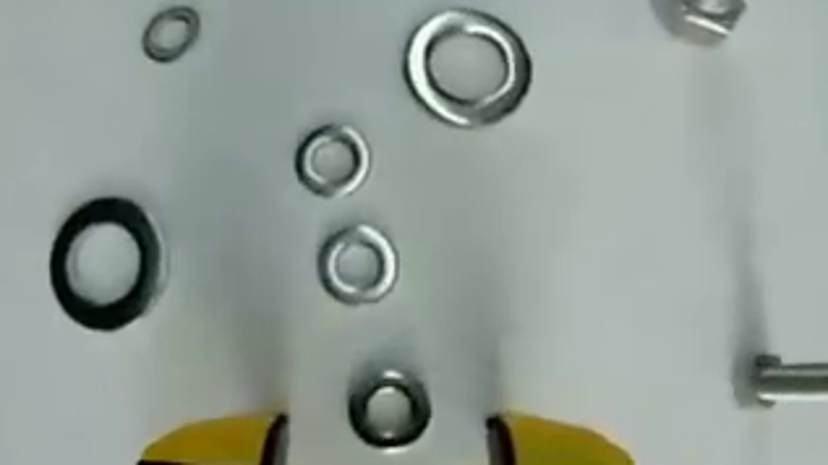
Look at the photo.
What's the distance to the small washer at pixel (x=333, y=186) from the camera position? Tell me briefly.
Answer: The small washer at pixel (x=333, y=186) is at a depth of 13.7 cm.
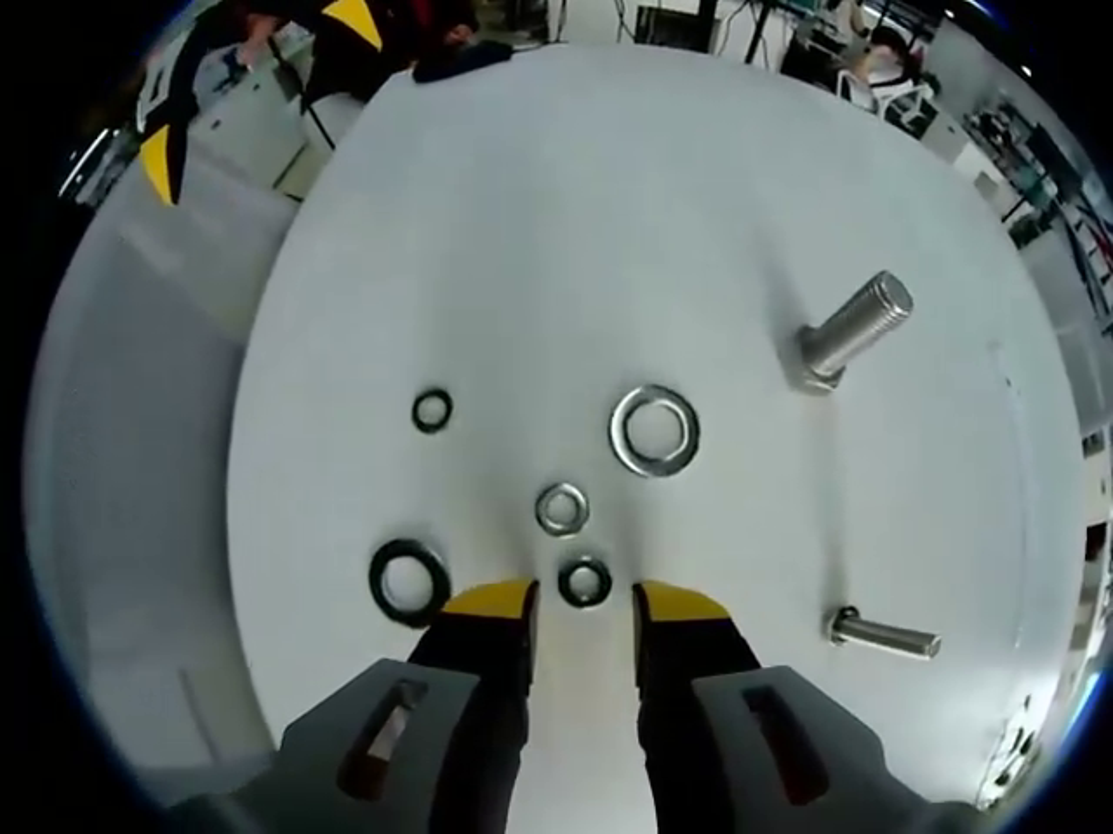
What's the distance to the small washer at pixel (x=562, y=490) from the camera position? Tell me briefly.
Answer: The small washer at pixel (x=562, y=490) is at a depth of 13.0 cm.
